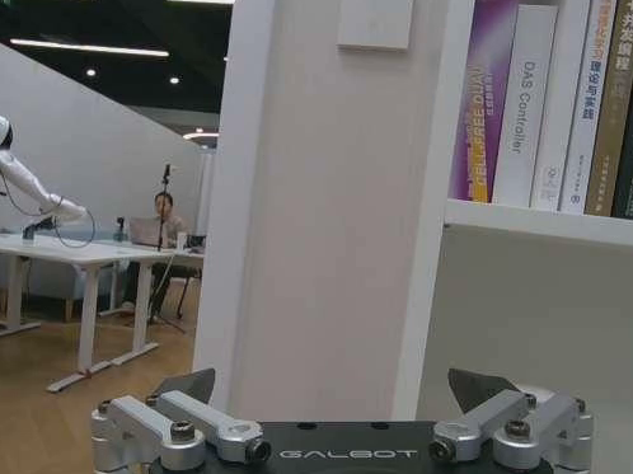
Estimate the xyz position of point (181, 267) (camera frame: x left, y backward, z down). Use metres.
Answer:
(1.277, -4.645, 0.289)

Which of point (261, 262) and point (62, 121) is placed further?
point (62, 121)

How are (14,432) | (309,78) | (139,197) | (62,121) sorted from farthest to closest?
(139,197), (62,121), (14,432), (309,78)

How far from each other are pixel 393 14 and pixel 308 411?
50.8 centimetres

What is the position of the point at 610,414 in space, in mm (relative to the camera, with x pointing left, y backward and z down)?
(-346, -579, 210)

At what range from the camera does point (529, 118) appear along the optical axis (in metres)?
0.419

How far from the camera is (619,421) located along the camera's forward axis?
1.896ft

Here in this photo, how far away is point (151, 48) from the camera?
6.254 metres

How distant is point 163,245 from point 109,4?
3942mm

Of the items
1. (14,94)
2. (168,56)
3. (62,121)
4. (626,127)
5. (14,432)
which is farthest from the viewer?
(168,56)

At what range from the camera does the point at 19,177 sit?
2487 mm

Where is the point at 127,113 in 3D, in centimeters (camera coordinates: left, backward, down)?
(211.4, -557.7, -137.4)

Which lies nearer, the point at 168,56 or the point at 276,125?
the point at 276,125

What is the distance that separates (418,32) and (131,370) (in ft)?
9.888

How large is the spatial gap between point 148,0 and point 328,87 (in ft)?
19.909

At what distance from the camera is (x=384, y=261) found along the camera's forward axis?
2.047 feet

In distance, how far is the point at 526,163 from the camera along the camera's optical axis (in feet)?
1.375

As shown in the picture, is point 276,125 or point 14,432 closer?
point 276,125

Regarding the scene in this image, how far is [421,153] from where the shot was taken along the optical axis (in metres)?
0.619

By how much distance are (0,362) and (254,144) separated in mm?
3056

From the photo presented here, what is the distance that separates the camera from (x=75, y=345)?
135.33 inches

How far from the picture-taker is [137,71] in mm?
6290

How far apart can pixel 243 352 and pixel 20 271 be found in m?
3.480
